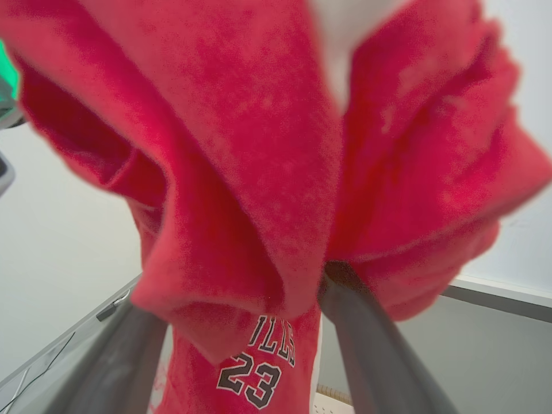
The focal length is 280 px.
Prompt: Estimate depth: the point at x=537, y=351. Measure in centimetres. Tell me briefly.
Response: Estimated at 50.4 centimeters.

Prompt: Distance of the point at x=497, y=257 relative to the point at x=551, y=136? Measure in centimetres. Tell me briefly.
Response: My estimate is 22.5 centimeters.

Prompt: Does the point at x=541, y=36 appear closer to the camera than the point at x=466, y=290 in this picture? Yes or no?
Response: yes

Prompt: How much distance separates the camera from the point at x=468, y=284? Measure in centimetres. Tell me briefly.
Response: Looks like 56.0 centimeters.

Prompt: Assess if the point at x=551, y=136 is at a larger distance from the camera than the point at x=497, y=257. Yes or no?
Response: no

